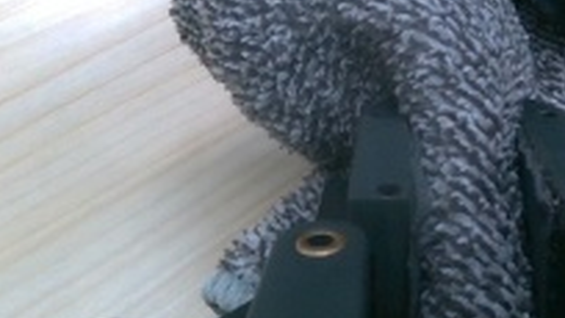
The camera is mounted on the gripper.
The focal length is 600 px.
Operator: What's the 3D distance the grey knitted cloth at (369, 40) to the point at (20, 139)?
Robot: Around 13.5 cm.
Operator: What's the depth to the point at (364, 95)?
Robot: Around 9.8 cm.
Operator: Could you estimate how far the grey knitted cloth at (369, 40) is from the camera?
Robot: Around 9.3 cm.
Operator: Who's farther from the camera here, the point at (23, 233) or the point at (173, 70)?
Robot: The point at (173, 70).
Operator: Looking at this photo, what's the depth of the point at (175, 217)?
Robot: Around 18.5 cm.
